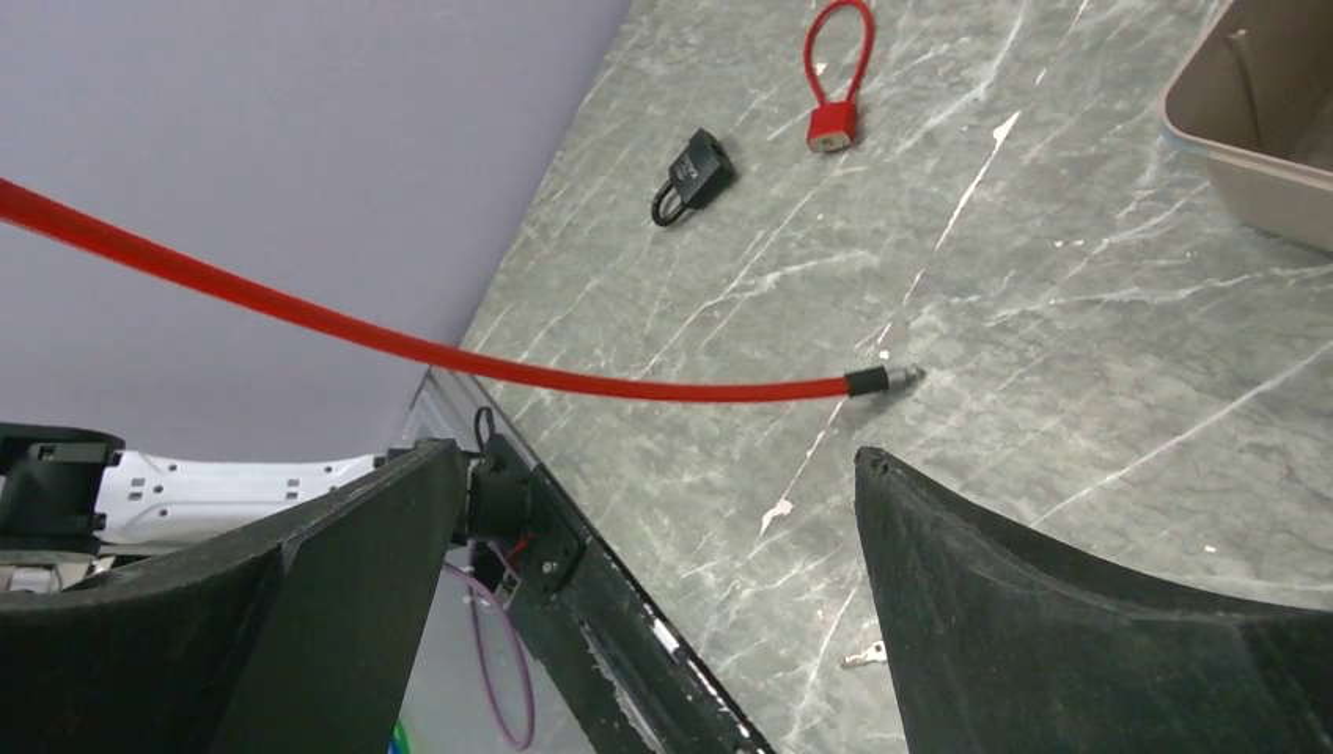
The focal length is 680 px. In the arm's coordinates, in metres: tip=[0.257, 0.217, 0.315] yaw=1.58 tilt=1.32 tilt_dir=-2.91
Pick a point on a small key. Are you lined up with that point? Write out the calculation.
Small key: at (849, 663)
Spot straight below the gripper: (1056, 561)
Error right in the picture ≈ -0.127 m
Error up in the picture ≈ -0.052 m
Picture right, in the arm's axes = (cos(yaw), sin(yaw)) = (cos(1.58), sin(1.58)) = (-0.009, 1.000)
Picture up, in the arm's axes = (-sin(yaw), cos(yaw)) = (-1.000, -0.009)
Move = error right × picture right + error up × picture up = -0.127 × (-0.009, 1.000) + (-0.052) × (-1.000, -0.009) = (0.053, -0.127) m
Goal = tip + move = (0.257, 0.217) + (0.053, -0.127) = (0.310, 0.090) m
Length of the move = √(0.053² + (-0.127)²) = 0.138 m
Lined up (within 0.02 m)? 0.138 ≥ 0.02, so no
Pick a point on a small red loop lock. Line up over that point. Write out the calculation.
Small red loop lock: at (830, 134)
Spot straight below the gripper: (1056, 561)
Error right in the picture ≈ -0.090 m
Error up in the picture ≈ 0.313 m
Picture right, in the arm's axes = (cos(yaw), sin(yaw)) = (cos(1.58), sin(1.58)) = (-0.009, 1.000)
Picture up, in the arm's axes = (-sin(yaw), cos(yaw)) = (-1.000, -0.009)
Move = error right × picture right + error up × picture up = -0.090 × (-0.009, 1.000) + 0.313 × (-1.000, -0.009) = (-0.312, -0.093) m
Goal = tip + move = (0.257, 0.217) + (-0.312, -0.093) = (-0.055, 0.124) m
Length of the move = √((-0.312)² + (-0.093)²) = 0.326 m
Lined up before the move (within 0.02 m)? 0.326 ≥ 0.02, so no
